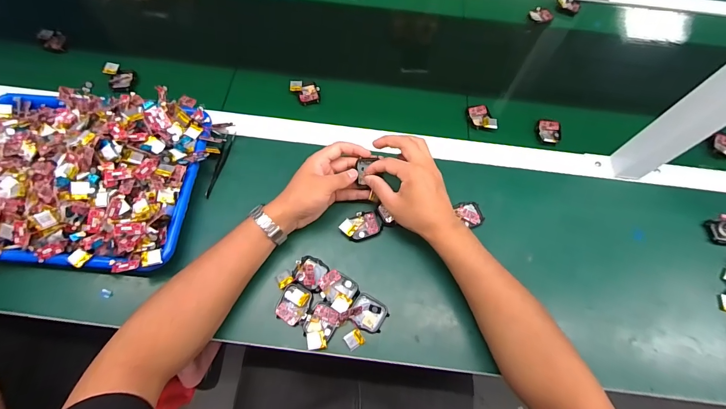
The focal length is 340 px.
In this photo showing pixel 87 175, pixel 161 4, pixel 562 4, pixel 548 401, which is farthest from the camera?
pixel 161 4

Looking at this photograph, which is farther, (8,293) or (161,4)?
(161,4)

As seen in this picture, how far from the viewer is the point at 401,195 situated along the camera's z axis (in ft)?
1.36

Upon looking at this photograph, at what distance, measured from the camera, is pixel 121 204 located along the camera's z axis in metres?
0.42

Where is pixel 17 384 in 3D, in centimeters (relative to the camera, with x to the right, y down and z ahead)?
(-55.4, 28.8, 54.3)

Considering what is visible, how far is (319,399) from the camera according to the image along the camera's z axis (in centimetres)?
55.7

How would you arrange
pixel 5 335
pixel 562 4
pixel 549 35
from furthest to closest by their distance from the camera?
pixel 549 35
pixel 562 4
pixel 5 335

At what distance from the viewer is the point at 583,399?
1.082 ft

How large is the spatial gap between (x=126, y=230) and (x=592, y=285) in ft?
1.93

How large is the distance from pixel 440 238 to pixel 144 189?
1.241 ft

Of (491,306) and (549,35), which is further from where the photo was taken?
(549,35)

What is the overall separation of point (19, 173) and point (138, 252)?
183mm

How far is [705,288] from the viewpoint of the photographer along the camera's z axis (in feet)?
1.48

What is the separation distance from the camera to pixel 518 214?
1.614ft

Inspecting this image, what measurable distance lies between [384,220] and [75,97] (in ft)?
1.49

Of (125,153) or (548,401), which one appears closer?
(548,401)

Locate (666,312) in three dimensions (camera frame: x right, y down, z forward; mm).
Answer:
(391, 140, 436)

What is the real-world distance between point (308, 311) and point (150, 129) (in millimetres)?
323

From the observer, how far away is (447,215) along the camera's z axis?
0.41 metres

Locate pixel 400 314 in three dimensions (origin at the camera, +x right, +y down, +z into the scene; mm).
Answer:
(47, 141, 433)

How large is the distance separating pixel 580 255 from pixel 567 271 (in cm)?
3.0

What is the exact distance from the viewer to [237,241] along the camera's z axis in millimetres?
404

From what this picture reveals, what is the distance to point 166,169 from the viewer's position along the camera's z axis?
0.45 m
